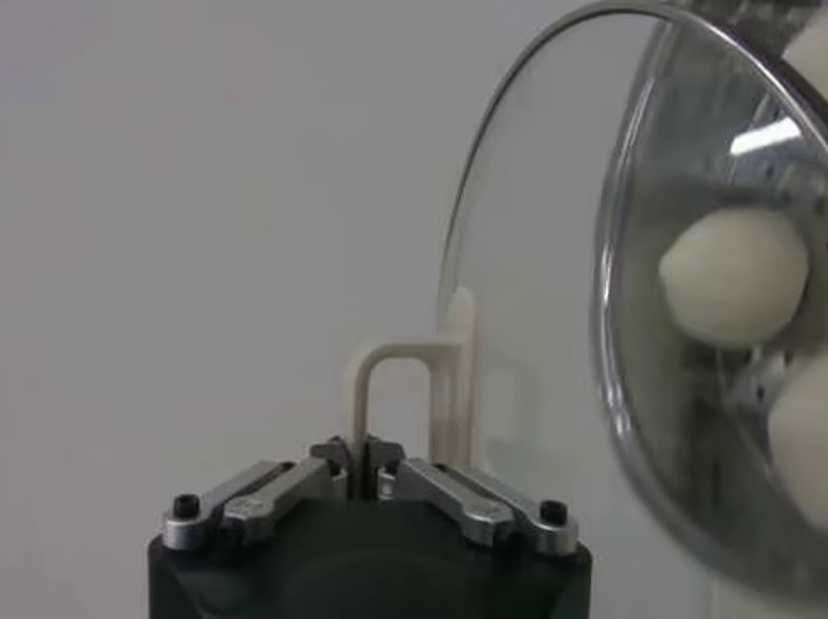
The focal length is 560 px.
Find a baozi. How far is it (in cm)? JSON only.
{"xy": [734, 276], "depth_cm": 28.3}
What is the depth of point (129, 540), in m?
0.558
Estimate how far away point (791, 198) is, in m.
0.274
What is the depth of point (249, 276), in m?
0.553
